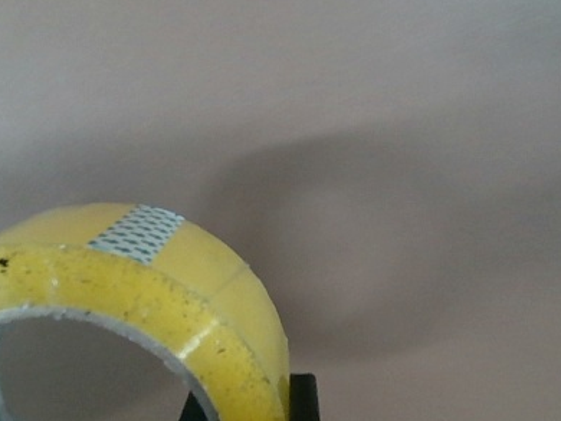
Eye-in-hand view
* **closer one (the tape at (120,296), the spot at pixel (344,371)):** The tape at (120,296).
* **more distant of the spot at pixel (282,361) / the spot at pixel (141,194):** The spot at pixel (141,194).
* **the spot at pixel (462,417) or the spot at pixel (544,39) farther away:** The spot at pixel (462,417).
* **the spot at pixel (282,361) → the tape at (120,296) length:** 5 centimetres.
* **depth at the spot at pixel (348,96):** 25 centimetres.
* **the spot at pixel (217,144) distance from viewpoint:** 26 centimetres.
